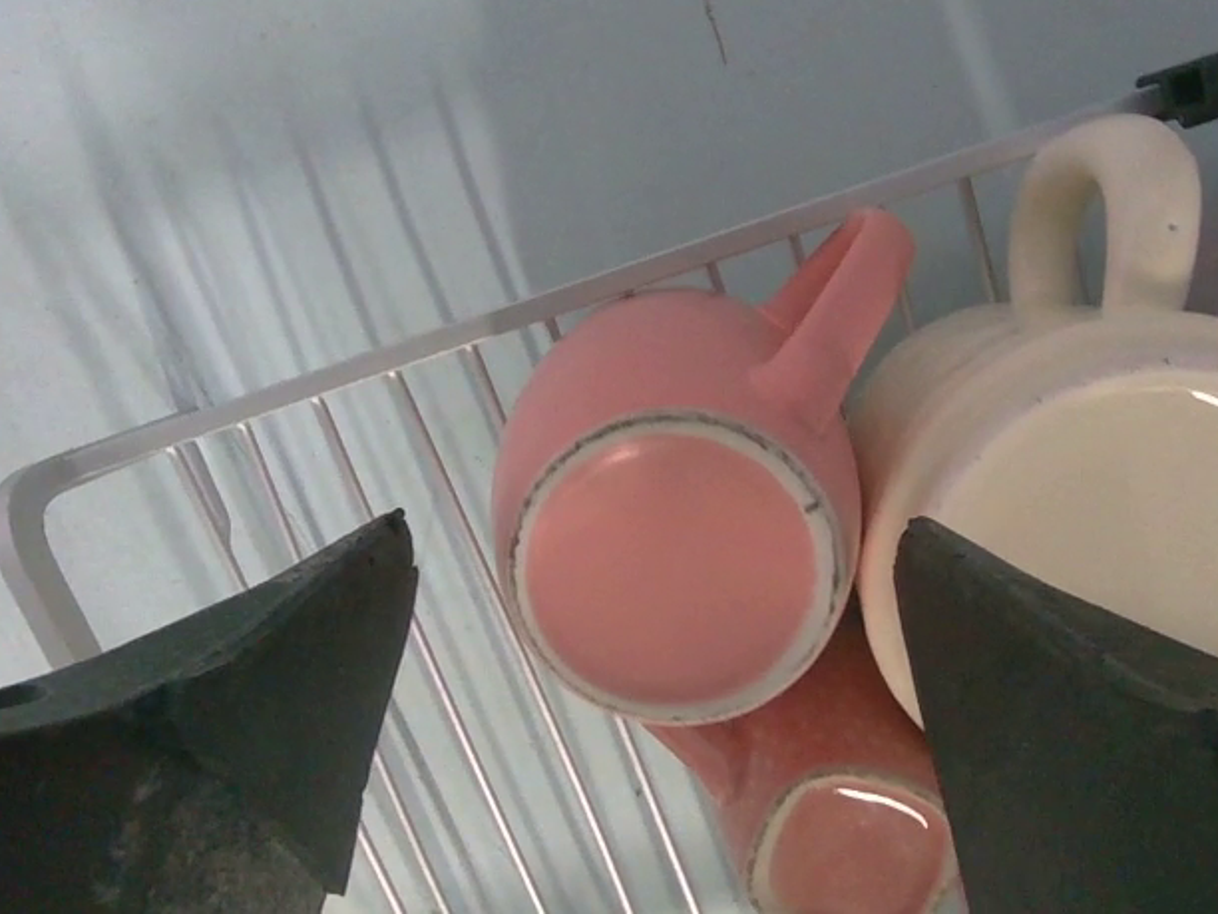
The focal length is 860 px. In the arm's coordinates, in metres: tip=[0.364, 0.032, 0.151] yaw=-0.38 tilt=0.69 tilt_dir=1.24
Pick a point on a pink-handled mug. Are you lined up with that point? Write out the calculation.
Pink-handled mug: at (675, 490)
Going straight down, the gripper lands at: (652, 533)
Error right in the picture ≈ 0.004 m
Error up in the picture ≈ 0.009 m
Picture right, in the arm's axes = (cos(yaw), sin(yaw)) = (cos(-0.38), sin(-0.38)) = (0.929, -0.371)
Picture up, in the arm's axes = (-sin(yaw), cos(yaw)) = (0.371, 0.929)
Move = error right * picture right + error up * picture up = 0.004 * (0.929, -0.371) + 0.009 * (0.371, 0.929) = (0.007, 0.007) m
New position = tip + move = (0.364, 0.032) + (0.007, 0.007) = (0.371, 0.039) m
Distance to move = sqrt(0.007^2 + 0.007^2) = 0.010 m
Lined up (within 0.02 m)? 0.010 < 0.02, so yes
